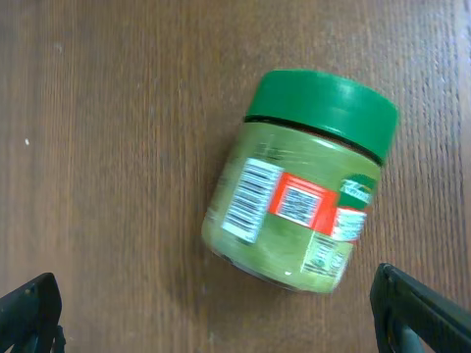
Is the jar near (292, 197) small enough across to fit a 1.1 inches opening? Yes or no?
No
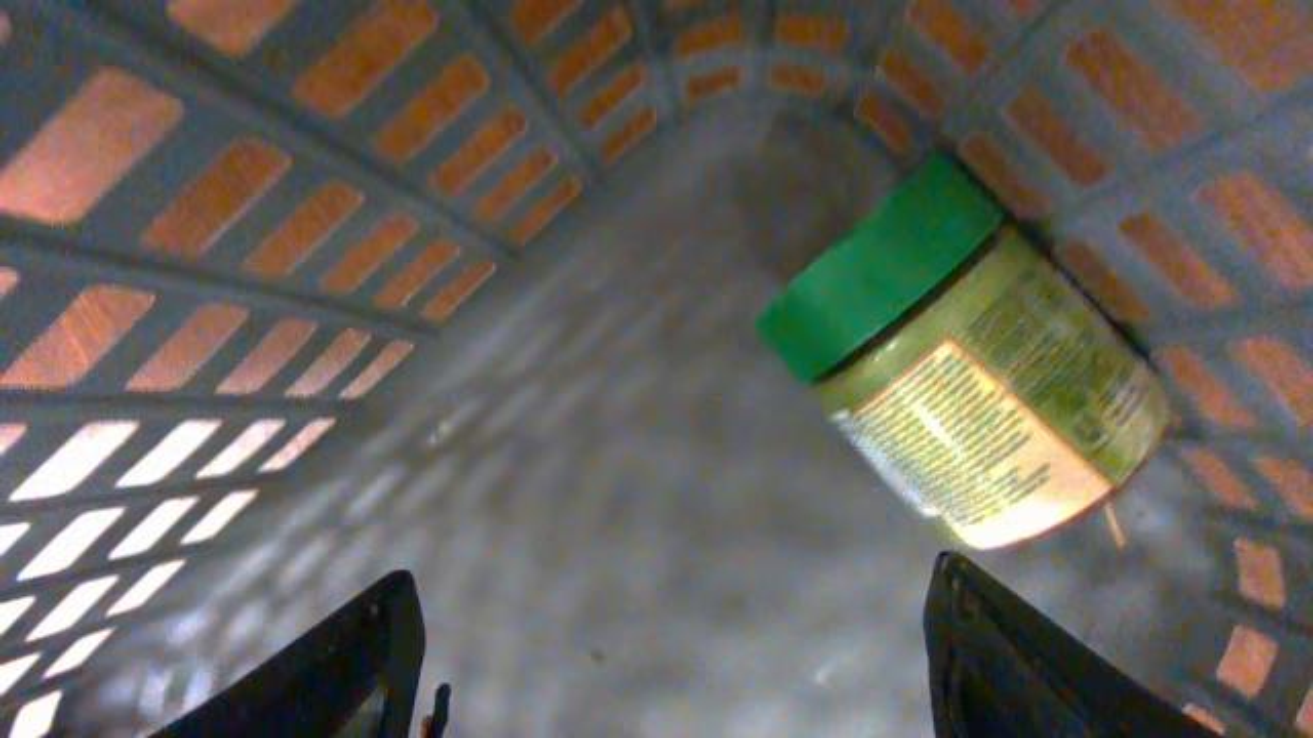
Is the ridged green screw lid near (936, 218) small enough across to fit a 2 inches opening? Yes or no?
Yes
